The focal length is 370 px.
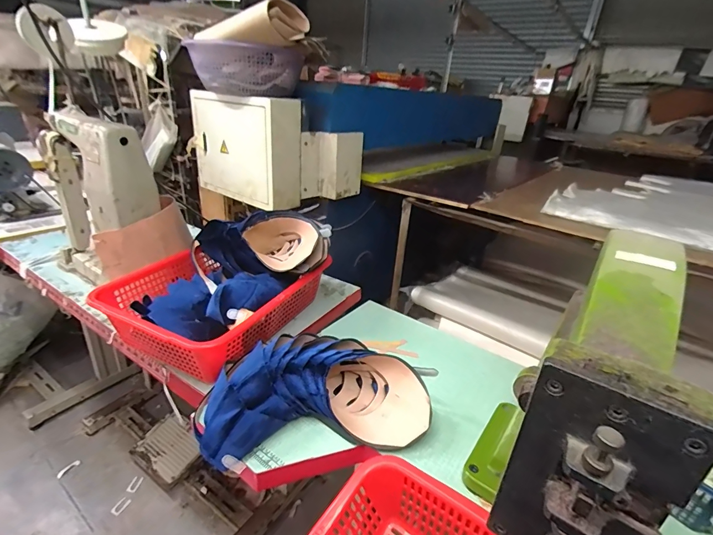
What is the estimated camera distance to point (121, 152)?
0.73 metres

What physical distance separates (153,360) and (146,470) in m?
0.74

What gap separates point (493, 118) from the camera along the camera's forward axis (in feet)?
8.04

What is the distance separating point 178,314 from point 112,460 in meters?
0.95

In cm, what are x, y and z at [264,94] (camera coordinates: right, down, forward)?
(-30.5, -57.3, 121.5)

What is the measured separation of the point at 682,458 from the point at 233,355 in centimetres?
61.8

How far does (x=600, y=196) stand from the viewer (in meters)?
1.45

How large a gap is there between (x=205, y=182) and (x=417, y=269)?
119.6cm

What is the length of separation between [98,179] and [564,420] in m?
0.92

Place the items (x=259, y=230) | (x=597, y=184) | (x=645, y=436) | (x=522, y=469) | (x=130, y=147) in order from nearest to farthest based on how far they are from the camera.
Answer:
(x=645, y=436), (x=522, y=469), (x=130, y=147), (x=259, y=230), (x=597, y=184)

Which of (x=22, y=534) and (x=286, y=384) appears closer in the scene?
(x=286, y=384)

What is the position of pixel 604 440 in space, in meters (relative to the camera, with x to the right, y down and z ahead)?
(0.117, 0.081, 0.173)

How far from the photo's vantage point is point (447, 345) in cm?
78.0

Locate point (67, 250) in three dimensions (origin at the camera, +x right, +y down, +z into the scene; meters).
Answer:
(-0.767, -0.045, 0.973)

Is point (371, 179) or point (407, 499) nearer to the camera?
point (407, 499)

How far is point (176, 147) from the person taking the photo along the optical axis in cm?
229.0

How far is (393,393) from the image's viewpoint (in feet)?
1.95

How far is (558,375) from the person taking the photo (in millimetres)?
195

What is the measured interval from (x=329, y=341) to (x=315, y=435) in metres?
0.15

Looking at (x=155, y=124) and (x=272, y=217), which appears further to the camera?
(x=155, y=124)

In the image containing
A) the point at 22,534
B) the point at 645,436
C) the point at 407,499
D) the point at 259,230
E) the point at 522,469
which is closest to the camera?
the point at 645,436

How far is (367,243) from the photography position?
5.722 ft

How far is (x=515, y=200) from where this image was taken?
1.33 meters
